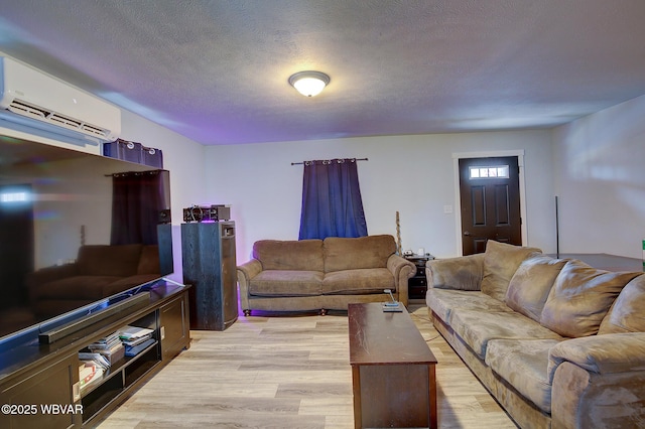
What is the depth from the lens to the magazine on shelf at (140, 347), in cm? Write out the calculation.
Edges: (124, 350), (155, 341)
Actual size parallel to the image plane ~ 23.6 cm
Size in the image = sqrt((155 - 124)**2 + (350 - 341)**2) = 32 px
Focal length ~ 300 px
Distance from the camera = focal length * actual size / size in the image = 300 * 23.6 / 32 = 221.2 cm
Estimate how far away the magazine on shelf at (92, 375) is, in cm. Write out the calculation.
Edges: (82, 361), (82, 389)
Actual size parallel to the image plane ~ 17.3 cm
Size in the image = 389 - 361 = 28 px
Distance from the camera = focal length * actual size / size in the image = 300 * 17.3 / 28 = 185.4 cm
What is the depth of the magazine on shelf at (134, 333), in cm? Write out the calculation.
Edges: (118, 330), (149, 335)
Actual size parallel to the image plane ~ 23.9 cm
Size in the image = sqrt((149 - 118)**2 + (335 - 330)**2) = 31 px
Distance from the camera = focal length * actual size / size in the image = 300 * 23.9 / 31 = 231.3 cm
